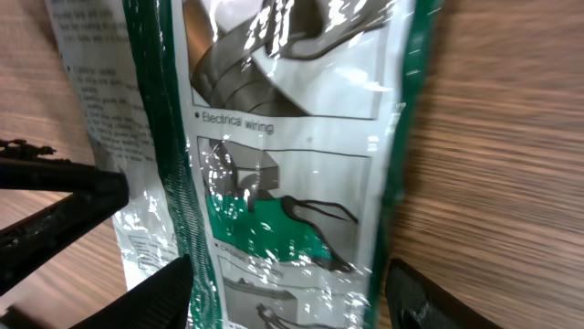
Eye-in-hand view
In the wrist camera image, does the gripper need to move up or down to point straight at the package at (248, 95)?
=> It has to go up to point at the package at (248, 95).
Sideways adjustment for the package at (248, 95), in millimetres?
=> 11 mm to the left, roughly.
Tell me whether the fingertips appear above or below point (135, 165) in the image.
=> In the image, the fingertips are below point (135, 165).
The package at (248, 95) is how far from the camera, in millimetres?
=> It's roughly 84 mm from the lens.
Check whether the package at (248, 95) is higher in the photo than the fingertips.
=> Yes.
